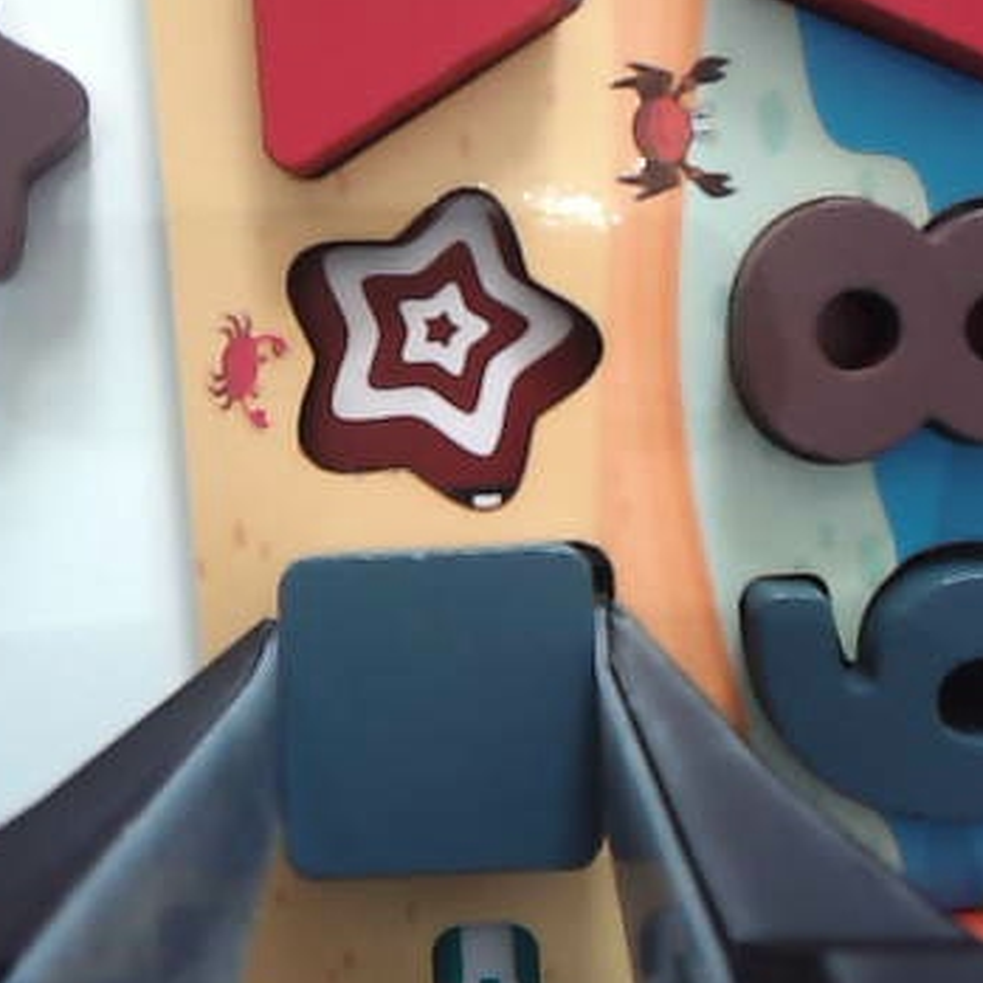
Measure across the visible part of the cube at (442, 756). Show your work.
Physical size ≈ 2.9 cm
Edge pixels: (442, 553), (442, 874)
Apparent size = 874 − 553 = 321 px
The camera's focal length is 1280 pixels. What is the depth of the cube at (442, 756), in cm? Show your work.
Distance = focal length × physical size / apparent size = 1280 × 2.9 / 321 = 11.6 cm
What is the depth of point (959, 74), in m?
0.130
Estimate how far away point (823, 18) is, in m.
0.129
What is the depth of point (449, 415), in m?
0.137
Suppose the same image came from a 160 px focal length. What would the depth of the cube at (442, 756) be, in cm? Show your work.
Distance = focal length × physical size / apparent size = 160 × 2.9 / 321 = 1.4 cm
